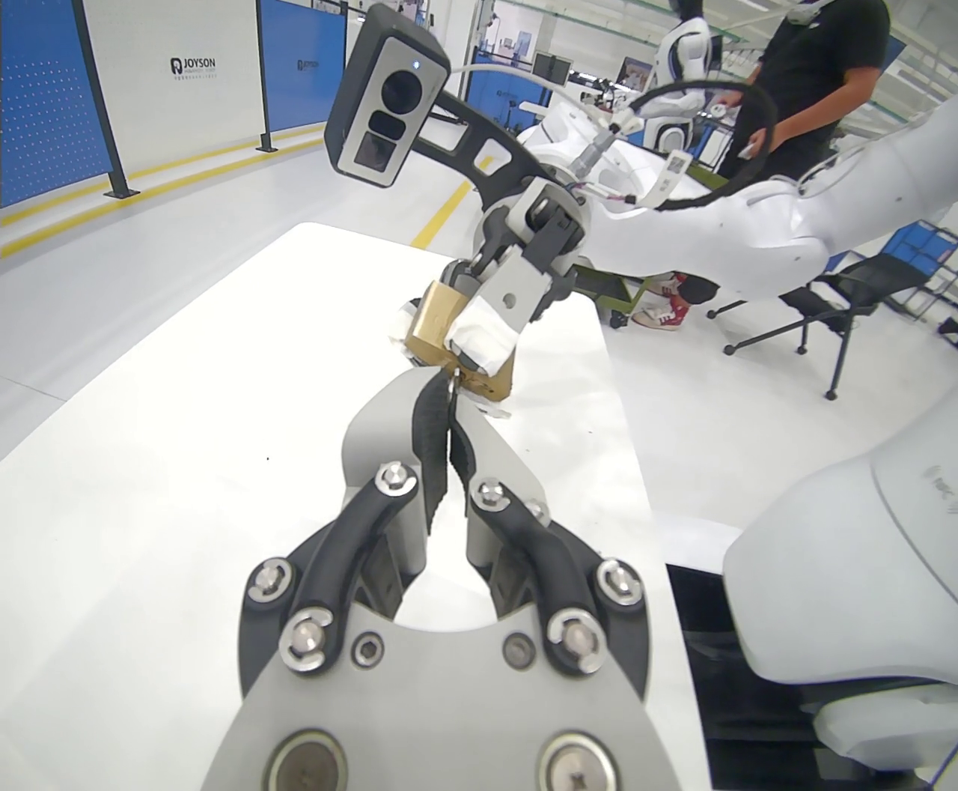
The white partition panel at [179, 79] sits 191.7 cm from the camera.
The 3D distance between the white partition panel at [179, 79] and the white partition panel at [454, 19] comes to 358.5 cm.
